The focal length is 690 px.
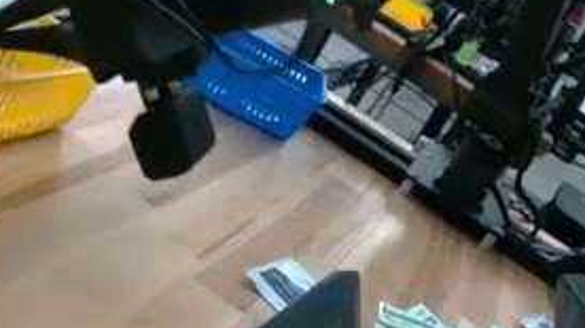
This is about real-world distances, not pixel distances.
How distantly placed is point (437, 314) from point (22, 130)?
1.053ft

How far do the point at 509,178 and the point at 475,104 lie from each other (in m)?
0.12

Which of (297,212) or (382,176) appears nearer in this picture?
(297,212)

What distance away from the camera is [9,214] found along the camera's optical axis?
0.39m

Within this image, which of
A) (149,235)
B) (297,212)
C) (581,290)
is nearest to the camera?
(581,290)

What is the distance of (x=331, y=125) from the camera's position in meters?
0.77

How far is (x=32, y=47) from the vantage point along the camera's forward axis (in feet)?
1.28

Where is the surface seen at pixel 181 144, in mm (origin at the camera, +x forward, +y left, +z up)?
(383, 58, 10)

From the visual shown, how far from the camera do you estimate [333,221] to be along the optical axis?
58.8cm

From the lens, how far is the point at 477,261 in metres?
0.67

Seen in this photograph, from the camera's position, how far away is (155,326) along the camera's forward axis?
0.37 metres

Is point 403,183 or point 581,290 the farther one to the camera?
point 403,183

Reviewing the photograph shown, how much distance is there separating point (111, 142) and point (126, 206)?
0.08m

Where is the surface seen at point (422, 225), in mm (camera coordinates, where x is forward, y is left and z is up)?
(681, -132, -62)

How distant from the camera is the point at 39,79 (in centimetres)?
42.7

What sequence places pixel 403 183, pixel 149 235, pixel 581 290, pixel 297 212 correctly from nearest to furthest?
pixel 581 290 → pixel 149 235 → pixel 297 212 → pixel 403 183

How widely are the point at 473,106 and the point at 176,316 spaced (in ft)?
1.41

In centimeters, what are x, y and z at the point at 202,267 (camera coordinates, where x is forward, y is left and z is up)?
(43.5, 5.4, -6.5)

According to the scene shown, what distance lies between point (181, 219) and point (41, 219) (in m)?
0.10

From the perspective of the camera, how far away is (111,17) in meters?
0.32

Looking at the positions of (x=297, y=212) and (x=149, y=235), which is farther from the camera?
(x=297, y=212)

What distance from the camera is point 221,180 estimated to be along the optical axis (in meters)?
0.55

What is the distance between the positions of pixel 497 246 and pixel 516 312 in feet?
0.42
